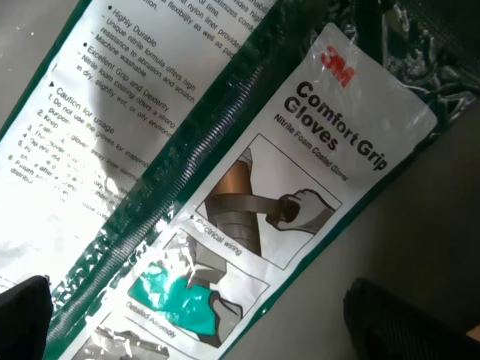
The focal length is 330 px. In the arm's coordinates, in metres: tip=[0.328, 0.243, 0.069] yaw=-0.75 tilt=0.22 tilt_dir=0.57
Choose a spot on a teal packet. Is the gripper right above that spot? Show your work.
Teal packet: pixel (219, 120)
Spot straight below the gripper: (188, 230)
Gap right in the image ≈ 0.012 m
Gap up in the image ≈ 0.048 m
Image right, in the arm's axes = (cos(yaw), sin(yaw)) = (cos(-0.75), sin(-0.75)) = (0.732, -0.682)
Image up, in the arm's axes = (-sin(yaw), cos(yaw)) = (0.682, 0.732)
Move = gap right * image right + gap up * image up = 0.012 * (0.732, -0.682) + 0.048 * (0.682, 0.732) = (0.042, 0.027) m
Goal = tip + move = (0.328, 0.243) + (0.042, 0.027) = (0.370, 0.270) m
Length of the move = sqrt(0.042^2 + 0.027^2) = 0.050 m
Lined up (within 0.02 m)? 0.050 >= 0.02, so no
